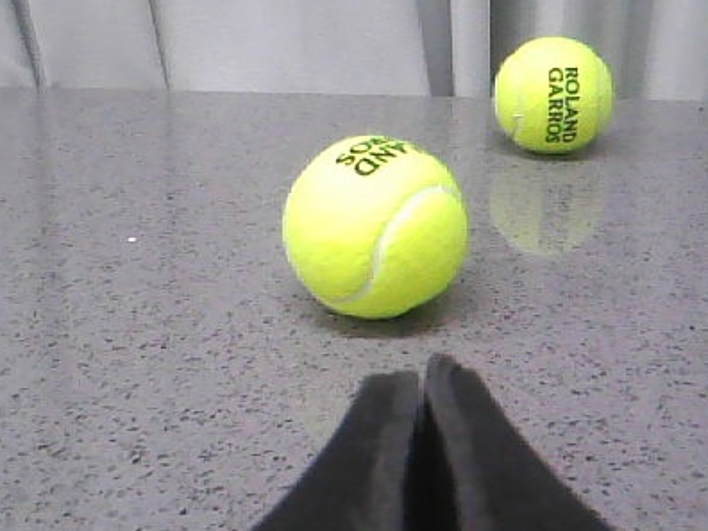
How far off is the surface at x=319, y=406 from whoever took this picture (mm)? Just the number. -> 281
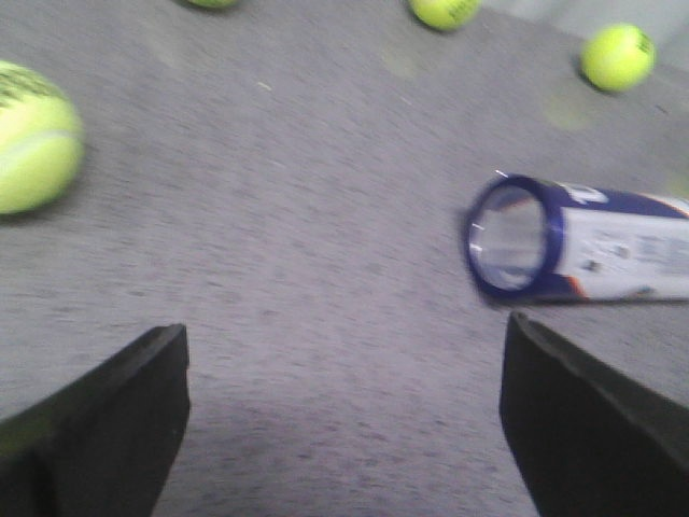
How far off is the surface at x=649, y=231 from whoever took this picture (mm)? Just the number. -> 329
